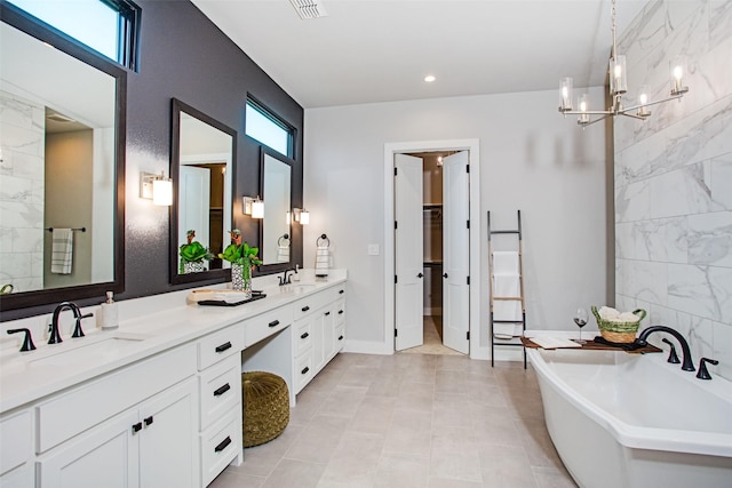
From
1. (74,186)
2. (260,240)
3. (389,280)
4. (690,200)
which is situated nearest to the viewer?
(74,186)

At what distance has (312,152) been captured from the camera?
14.6 ft

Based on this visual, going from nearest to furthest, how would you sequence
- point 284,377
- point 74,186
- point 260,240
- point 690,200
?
point 74,186 → point 690,200 → point 284,377 → point 260,240

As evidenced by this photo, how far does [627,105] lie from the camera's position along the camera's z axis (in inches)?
113

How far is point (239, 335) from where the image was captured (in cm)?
207

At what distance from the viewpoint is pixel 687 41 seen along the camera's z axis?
2201 mm

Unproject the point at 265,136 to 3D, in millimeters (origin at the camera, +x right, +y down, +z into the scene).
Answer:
(-1017, -1092, 3643)

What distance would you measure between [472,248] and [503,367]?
4.28 ft

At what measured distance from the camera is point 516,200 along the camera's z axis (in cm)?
398

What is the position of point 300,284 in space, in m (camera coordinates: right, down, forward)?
(-0.69, 0.42, 3.74)

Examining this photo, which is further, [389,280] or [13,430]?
[389,280]

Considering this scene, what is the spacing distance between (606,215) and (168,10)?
167 inches

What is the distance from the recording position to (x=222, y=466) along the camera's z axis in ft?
6.25

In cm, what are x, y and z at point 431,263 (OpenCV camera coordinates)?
(114, 34, 623)

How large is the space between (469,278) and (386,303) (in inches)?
39.6

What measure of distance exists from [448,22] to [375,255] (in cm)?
245

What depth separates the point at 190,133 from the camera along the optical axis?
8.01 feet

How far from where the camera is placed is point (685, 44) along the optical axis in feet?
7.29

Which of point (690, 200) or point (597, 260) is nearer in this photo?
point (690, 200)

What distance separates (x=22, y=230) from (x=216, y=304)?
1064 mm

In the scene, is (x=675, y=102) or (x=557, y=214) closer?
(x=675, y=102)

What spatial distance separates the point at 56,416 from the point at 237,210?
206 centimetres

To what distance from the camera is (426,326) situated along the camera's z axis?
224 inches
